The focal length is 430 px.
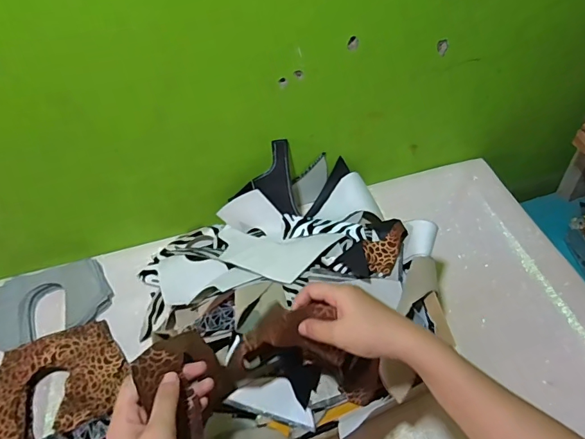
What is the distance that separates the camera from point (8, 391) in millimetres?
619

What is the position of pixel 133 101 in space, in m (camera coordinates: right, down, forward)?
(-0.208, -0.162, 0.590)

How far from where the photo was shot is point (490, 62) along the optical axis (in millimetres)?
676

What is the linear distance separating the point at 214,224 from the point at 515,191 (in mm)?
669

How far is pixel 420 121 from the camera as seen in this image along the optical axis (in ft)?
2.358

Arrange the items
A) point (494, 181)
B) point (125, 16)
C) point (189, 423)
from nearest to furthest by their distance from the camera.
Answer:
1. point (189, 423)
2. point (125, 16)
3. point (494, 181)

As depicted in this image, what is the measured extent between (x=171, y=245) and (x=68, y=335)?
7.39 inches

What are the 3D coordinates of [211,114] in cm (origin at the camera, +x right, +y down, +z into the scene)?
(-11.0, -15.1, 61.1)

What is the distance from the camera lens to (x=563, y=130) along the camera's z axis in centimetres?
81.9

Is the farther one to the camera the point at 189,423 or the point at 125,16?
the point at 125,16

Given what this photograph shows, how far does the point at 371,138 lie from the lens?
0.730 metres

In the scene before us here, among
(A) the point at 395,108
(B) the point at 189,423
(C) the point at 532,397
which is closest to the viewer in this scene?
(B) the point at 189,423

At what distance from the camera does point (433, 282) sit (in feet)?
1.803

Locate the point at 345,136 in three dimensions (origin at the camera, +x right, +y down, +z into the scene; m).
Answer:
(0.094, -0.144, 0.715)

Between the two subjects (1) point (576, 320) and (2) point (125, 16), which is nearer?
(2) point (125, 16)

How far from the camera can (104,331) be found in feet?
2.177

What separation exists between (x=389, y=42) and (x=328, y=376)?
17.92 inches

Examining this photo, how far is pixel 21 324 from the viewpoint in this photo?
698mm

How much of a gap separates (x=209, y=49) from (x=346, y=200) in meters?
0.335

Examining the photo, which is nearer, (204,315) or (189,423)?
(189,423)

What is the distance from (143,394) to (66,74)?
38.8 centimetres

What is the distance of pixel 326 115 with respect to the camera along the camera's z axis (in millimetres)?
672

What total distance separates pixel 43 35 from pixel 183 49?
150 millimetres
